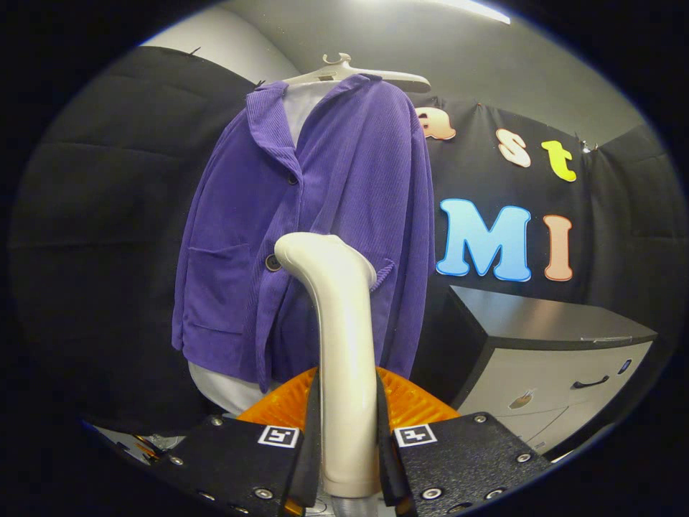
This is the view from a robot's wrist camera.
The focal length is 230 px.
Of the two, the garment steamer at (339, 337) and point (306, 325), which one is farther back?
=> That would be point (306, 325).
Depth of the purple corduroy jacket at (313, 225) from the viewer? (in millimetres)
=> Close to 273 mm.
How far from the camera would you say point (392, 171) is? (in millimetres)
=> Estimated at 282 mm.
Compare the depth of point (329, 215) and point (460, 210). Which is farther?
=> Looks like point (460, 210).
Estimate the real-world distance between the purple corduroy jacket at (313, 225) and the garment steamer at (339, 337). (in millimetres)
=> My estimate is 183 mm.
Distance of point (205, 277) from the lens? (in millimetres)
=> Roughly 307 mm.
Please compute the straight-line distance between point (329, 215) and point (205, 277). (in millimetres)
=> Looks like 211 mm.
